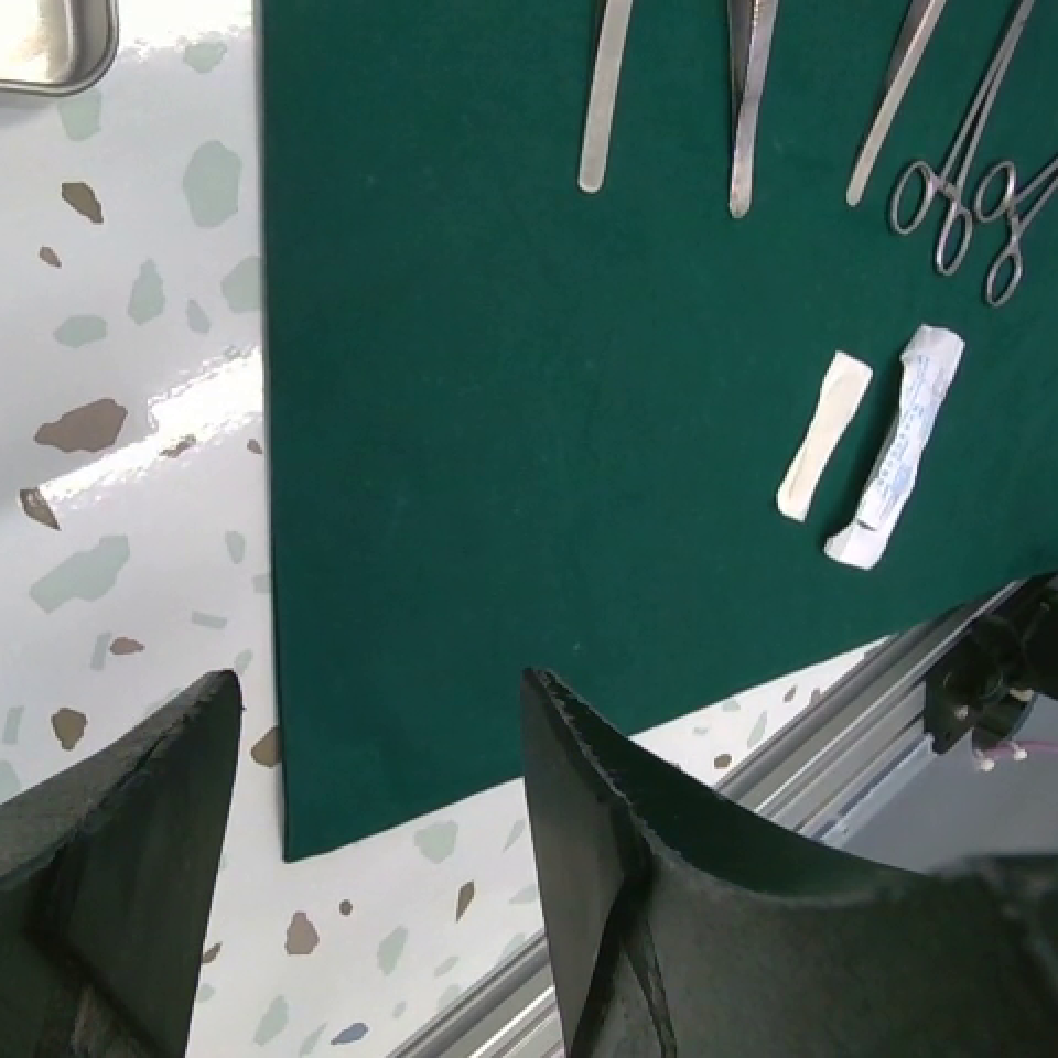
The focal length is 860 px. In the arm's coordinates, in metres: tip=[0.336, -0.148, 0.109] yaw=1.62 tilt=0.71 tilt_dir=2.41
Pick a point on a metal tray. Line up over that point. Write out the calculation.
Metal tray: at (5, 45)
Where the gripper would land: (202, 518)
Offset right in the picture ≈ -0.032 m
Offset up in the picture ≈ 0.106 m
Picture right, in the arm's axes = (cos(yaw), sin(yaw)) = (cos(1.62), sin(1.62)) = (-0.049, 0.999)
Picture up, in the arm's axes = (-sin(yaw), cos(yaw)) = (-0.999, -0.049)
Move = offset right · picture right + offset up · picture up = -0.032 · (-0.049, 0.999) + 0.106 · (-0.999, -0.049) = (-0.104, -0.037) m
Goal = tip + move = (0.336, -0.148) + (-0.104, -0.037) = (0.232, -0.185) m
Length of the move = √((-0.104)² + (-0.037)²) = 0.110 m
Already lined up (within 0.02 m)? 0.110 ≥ 0.02, so no
